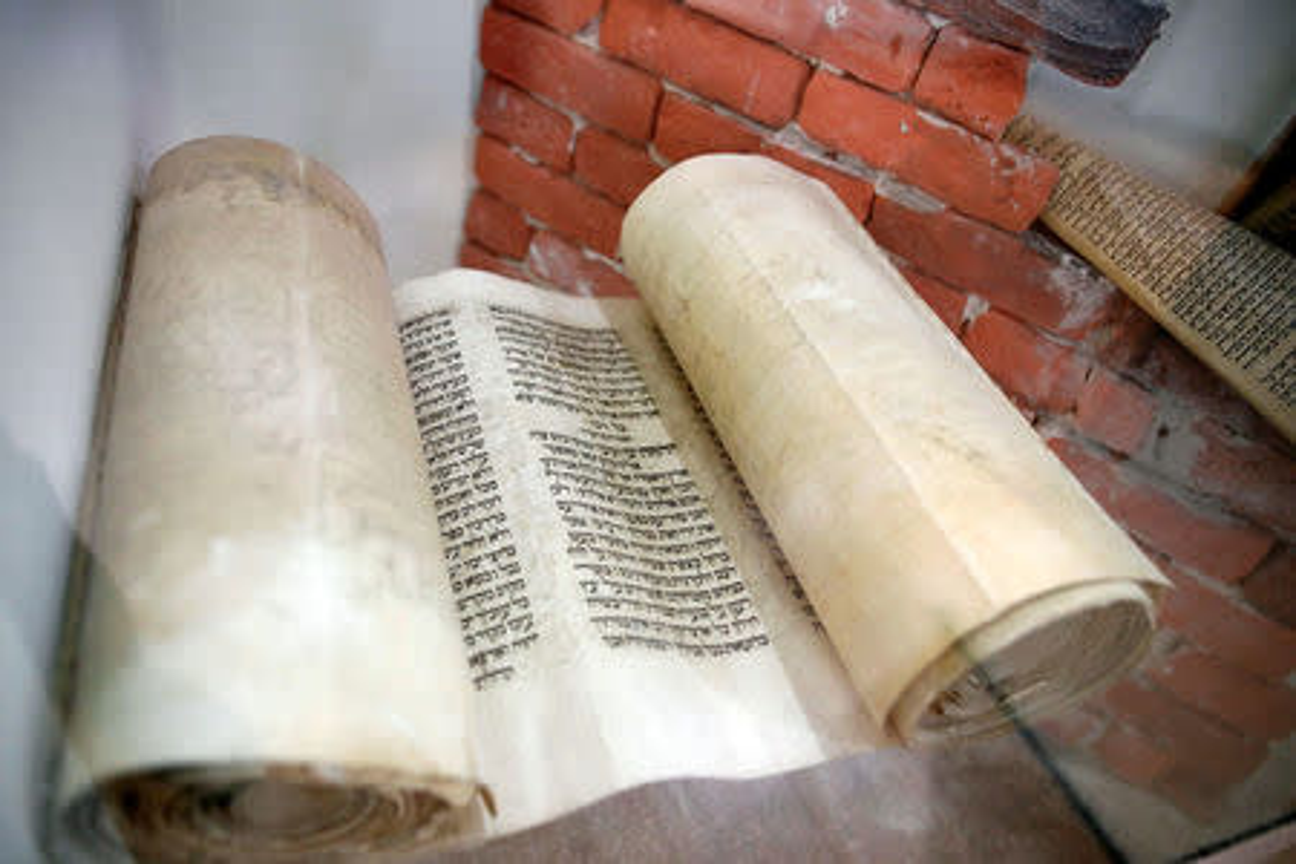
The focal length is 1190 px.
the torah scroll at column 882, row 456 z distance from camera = 26.9 inches
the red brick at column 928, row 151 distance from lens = 37.9 inches
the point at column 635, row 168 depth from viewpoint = 44.0 inches
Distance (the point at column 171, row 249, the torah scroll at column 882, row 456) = 17.4 inches
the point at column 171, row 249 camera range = 28.2 inches
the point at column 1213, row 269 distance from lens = 33.9 inches
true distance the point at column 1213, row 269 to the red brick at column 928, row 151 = 9.3 inches
